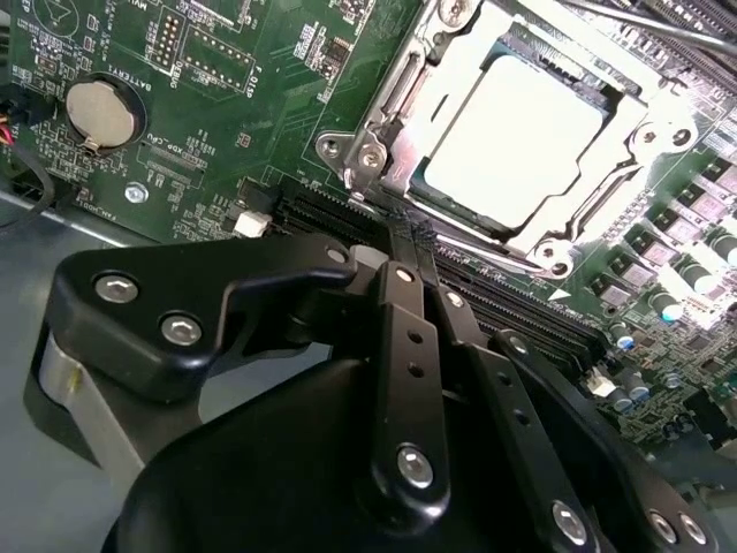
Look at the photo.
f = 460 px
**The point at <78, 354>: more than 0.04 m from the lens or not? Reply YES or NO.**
YES

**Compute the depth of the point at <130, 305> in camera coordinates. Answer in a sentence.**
I'd estimate 0.071 m.

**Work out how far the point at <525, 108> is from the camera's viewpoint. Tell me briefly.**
Depth: 0.130 m.

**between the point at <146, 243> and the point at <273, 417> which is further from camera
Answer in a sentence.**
The point at <146, 243> is farther.

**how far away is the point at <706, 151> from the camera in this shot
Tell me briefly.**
0.143 m or so.

